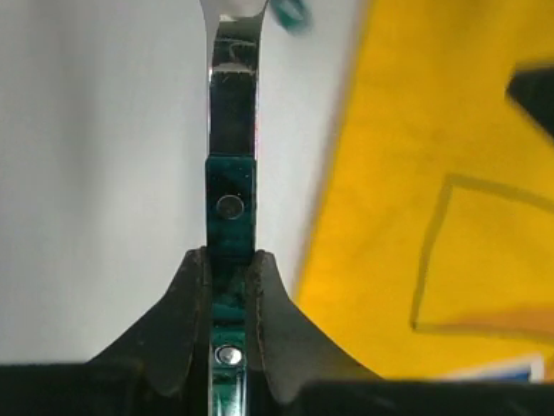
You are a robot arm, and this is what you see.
[request] Determine the distance from the surface at (155, 39) to the steel fork at (231, 20). Give it in centimeters. Round it. Number only.
[reply] 12
[request] Estimate how far from the lens the surface at (87, 288) is. Give it in centimeters. Round it. Number only.
[reply] 26
[request] Depth of the surface at (432, 71) from the viewer (centimeters)? Round it. Number only.
[reply] 25
[request] The surface at (435, 338) is how far from the camera (centimeters)? Round it. Number only.
[reply] 33
